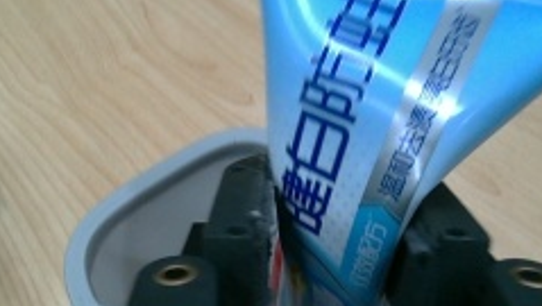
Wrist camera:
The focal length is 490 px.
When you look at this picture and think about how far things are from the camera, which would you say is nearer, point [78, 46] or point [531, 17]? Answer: point [531, 17]
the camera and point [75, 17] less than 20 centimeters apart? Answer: no
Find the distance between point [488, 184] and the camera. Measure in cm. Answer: 26.8
